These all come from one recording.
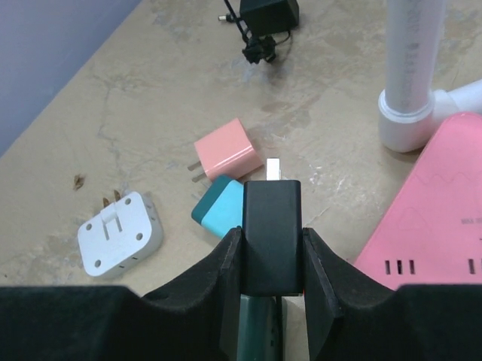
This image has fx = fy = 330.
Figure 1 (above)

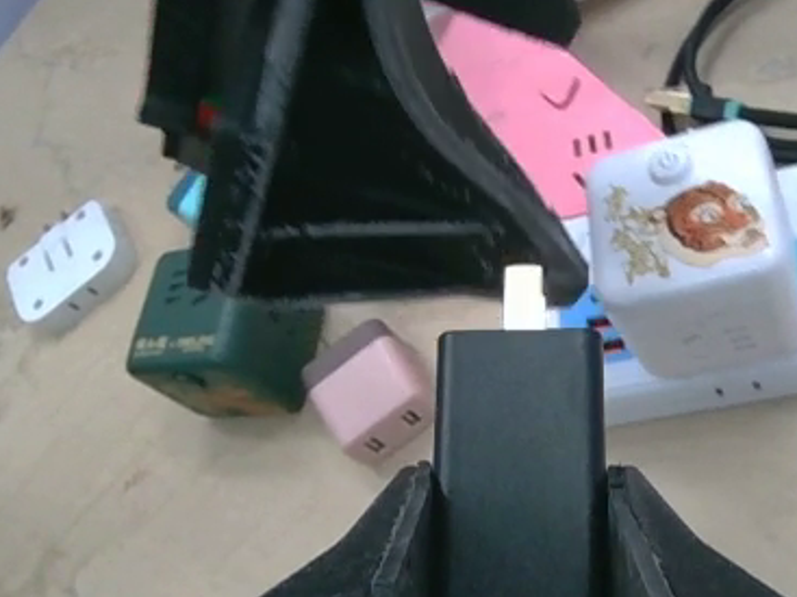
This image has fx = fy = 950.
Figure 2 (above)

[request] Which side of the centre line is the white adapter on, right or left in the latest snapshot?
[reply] Right.
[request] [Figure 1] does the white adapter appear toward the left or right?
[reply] Left.
